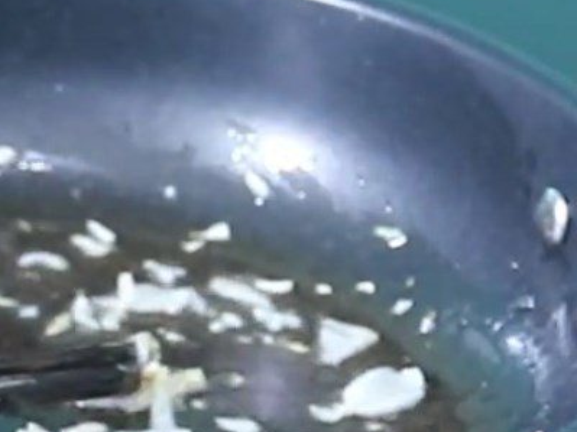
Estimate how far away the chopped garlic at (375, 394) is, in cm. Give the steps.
Endpoints: (311, 406), (425, 397)
Physical span ≈ 2.6 cm
Span in pixels = √((425 - 311)² + (406 - 397)²) = 114 px
Focal length ≈ 3800 px
Depth = focal length · physical span / span in pixels = 3800 · 2.6 / 114 = 86.7 cm
